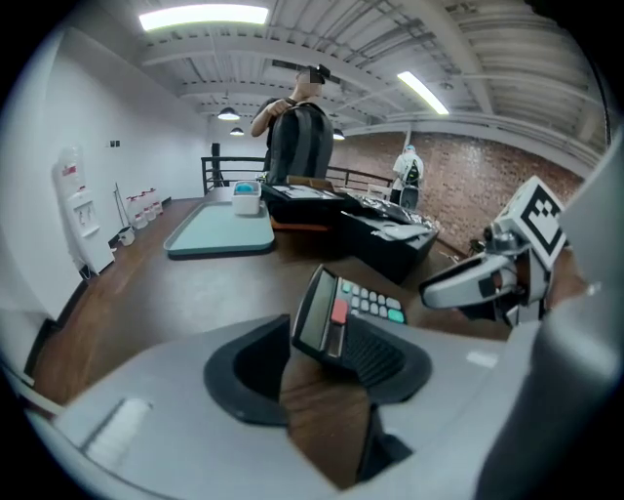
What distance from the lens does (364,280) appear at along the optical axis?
0.893 feet

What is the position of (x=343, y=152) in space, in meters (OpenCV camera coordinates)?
(1.219, -3.623, 5.160)

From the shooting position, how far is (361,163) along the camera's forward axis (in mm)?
4460

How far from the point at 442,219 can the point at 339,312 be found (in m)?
3.66

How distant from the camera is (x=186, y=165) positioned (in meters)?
3.02

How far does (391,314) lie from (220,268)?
29.5cm

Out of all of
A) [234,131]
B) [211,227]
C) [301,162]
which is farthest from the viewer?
[234,131]

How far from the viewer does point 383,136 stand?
3.49 meters

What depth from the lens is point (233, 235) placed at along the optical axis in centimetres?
34.0

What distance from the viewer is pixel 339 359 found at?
0.401ft

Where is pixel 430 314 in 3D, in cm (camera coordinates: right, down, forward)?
(21.1, 12.6, 20.5)

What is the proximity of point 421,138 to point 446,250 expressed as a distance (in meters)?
2.69

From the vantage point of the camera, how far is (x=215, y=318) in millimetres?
161

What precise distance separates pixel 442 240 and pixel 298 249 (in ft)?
11.87

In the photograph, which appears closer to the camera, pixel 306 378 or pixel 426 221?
pixel 306 378

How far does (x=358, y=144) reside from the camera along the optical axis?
4.43 m

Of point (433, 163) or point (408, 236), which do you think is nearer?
point (408, 236)
